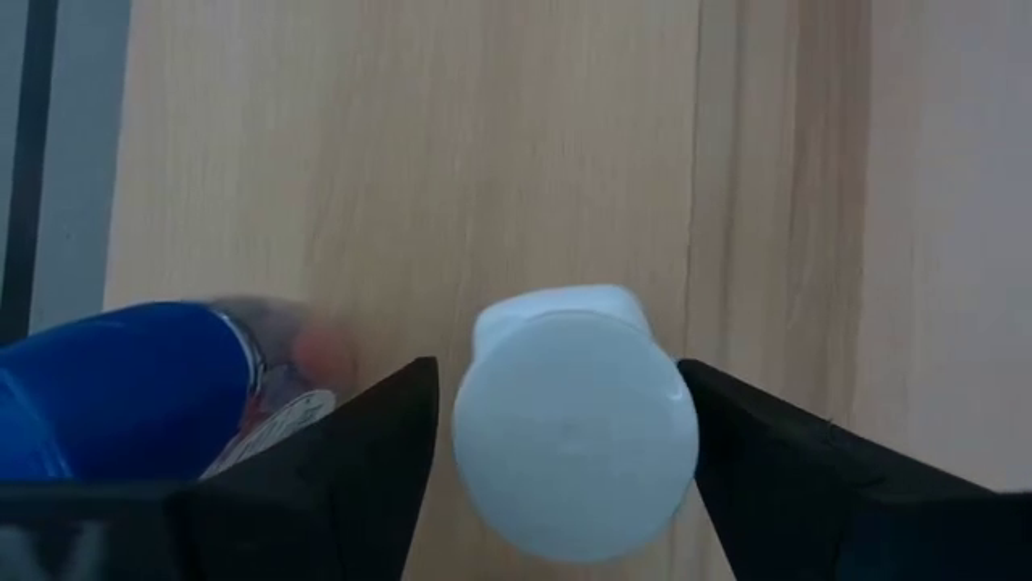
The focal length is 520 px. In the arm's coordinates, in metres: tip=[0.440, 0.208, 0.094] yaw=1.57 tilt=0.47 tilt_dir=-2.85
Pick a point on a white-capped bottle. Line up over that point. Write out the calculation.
White-capped bottle: at (574, 423)
Spot straight below the gripper: (567, 386)
Gap right in the picture ~ 0.003 m
Gap up in the picture ~ -0.003 m
Picture right, in the arm's axes = (cos(yaw), sin(yaw)) = (cos(1.57), sin(1.57)) = (0.001, 1.000)
Picture up, in the arm's axes = (-sin(yaw), cos(yaw)) = (-1.000, 0.001)
Move = gap right * picture right + gap up * picture up = 0.003 * (0.001, 1.000) + (-0.003) * (-1.000, 0.001) = (0.003, 0.003) m
Goal = tip + move = (0.440, 0.208) + (0.003, 0.003) = (0.443, 0.211) m
Length of the move = sqrt(0.003**2 + 0.003**2) = 0.004 m
Lined up before moving (within 0.02 m)? 0.004 < 0.02, so yes
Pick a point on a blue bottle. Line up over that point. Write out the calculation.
Blue bottle: at (123, 388)
Spot straight below the gripper: (567, 386)
Gap right in the picture ~ -0.073 m
Gap up in the picture ~ 0.001 m
Picture right, in the arm's axes = (cos(yaw), sin(yaw)) = (cos(1.57), sin(1.57)) = (0.001, 1.000)
Picture up, in the arm's axes = (-sin(yaw), cos(yaw)) = (-1.000, 0.001)
Move = gap right * picture right + gap up * picture up = -0.073 * (0.001, 1.000) + 0.001 * (-1.000, 0.001) = (-0.001, -0.073) m
Goal = tip + move = (0.440, 0.208) + (-0.001, -0.073) = (0.439, 0.135) m
Length of the move = sqrt((-0.001)**2 + (-0.073)**2) = 0.073 m
Lined up before moving (within 0.02 m)? 0.073 >= 0.02, so no
